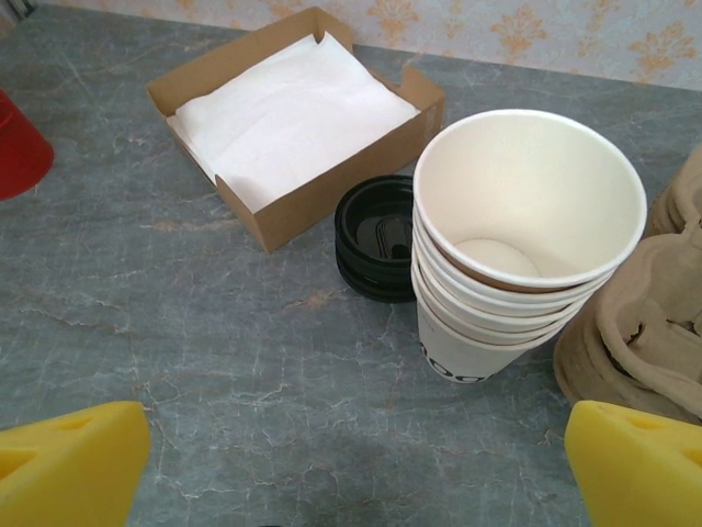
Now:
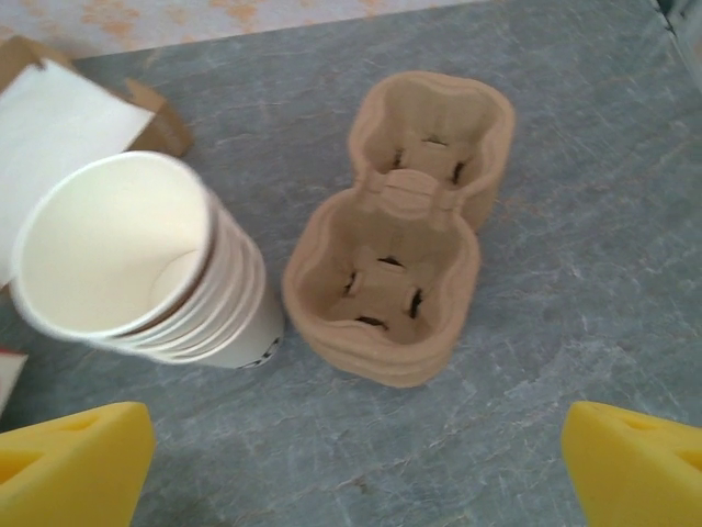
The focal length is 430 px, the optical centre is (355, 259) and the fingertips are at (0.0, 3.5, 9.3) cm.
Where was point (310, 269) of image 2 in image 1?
[628, 302]
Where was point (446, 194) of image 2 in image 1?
out of view
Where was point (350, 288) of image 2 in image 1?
[636, 339]
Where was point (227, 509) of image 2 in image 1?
[401, 524]
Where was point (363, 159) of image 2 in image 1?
[695, 209]
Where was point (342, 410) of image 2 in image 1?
[553, 468]
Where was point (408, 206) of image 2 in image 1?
out of view
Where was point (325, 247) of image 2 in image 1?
[646, 285]
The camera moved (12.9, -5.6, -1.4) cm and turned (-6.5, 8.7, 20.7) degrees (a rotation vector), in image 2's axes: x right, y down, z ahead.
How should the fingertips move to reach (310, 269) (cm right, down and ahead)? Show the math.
Same point in image 1: (628, 302)
Lens distortion: small
With the camera's turn undone = (628, 302) rotated by (6.5, -8.7, -20.7) degrees = (536, 172)
Disparity in x = 536 - 310 = 226 px
Pixels from centre = 536 - 355 = 181 px
Depth = (focal length * move right - pixels from centre * move ahead) / disparity = (430 * 12.9 - 181 * (-1.4)) / 226 = (5547 - (-253.4)) / 226 = 5800.4 / 226 = 25.7 cm
Right of the camera = (x - centre x) * depth / focal length = (310 - 355) * 25.7 / 430 = -2.7 cm
Down from the camera = (y - centre y) * depth / focal length = (269 - 259) * 25.7 / 430 = 0.6 cm
From the fingertips = (right, down, depth) - fingertips = (-2.7, 0.6, 25.7) - (0.0, 3.5, 9.3) = (-2.7, -2.9, 16.4) cm
If I closed now, would that point be between the fingertips? no
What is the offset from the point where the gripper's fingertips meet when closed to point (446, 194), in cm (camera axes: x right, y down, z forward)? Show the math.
Same point in image 1: out of view, so can't triangulate
Depth ~ 28.1 cm
Right of the camera = (x - centre x) * depth / focal length = (446 - 355) * 28.1 / 430 = 5.9 cm
Down from the camera = (y - centre y) * depth / focal length = (194 - 259) * 28.1 / 430 = -4.2 cm
From the fingertips = (right, down, depth) - fingertips = (5.9, -4.2, 28.1) - (0.0, 3.5, 9.3) = (5.9, -7.7, 18.8) cm
If I closed now, would that point be between the fingertips? no
